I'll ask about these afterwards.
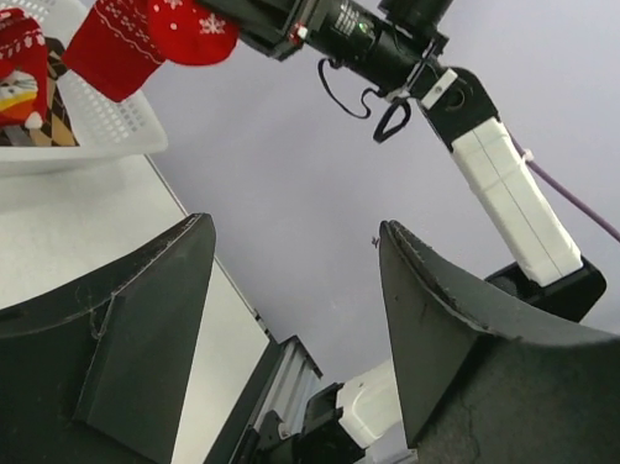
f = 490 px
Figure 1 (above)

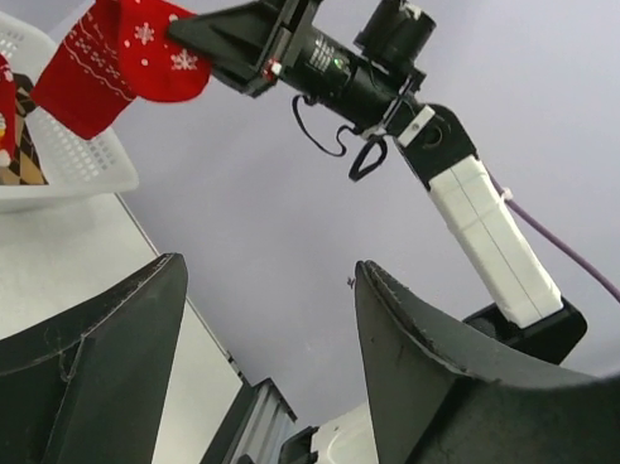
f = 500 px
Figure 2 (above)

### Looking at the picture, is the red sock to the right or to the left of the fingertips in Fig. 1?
left

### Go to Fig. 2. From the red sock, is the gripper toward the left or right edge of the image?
right

